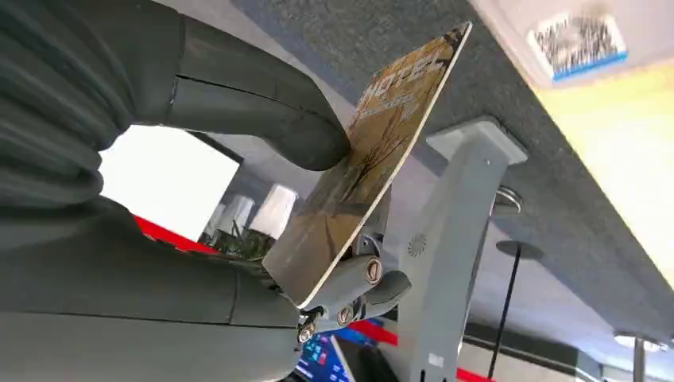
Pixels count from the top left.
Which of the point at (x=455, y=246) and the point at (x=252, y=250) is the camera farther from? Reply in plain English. The point at (x=252, y=250) is more distant.
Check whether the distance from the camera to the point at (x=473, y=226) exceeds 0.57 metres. Yes.
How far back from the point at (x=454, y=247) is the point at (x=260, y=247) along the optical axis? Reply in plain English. By about 1.40 metres.
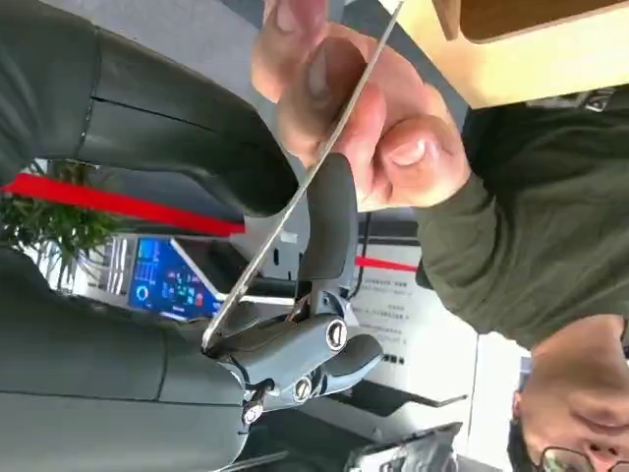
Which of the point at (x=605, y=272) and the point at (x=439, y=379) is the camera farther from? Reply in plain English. The point at (x=439, y=379) is more distant.
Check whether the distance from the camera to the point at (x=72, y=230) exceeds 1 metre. Yes.
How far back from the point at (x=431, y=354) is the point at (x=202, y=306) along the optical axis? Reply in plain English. By about 0.90 metres.
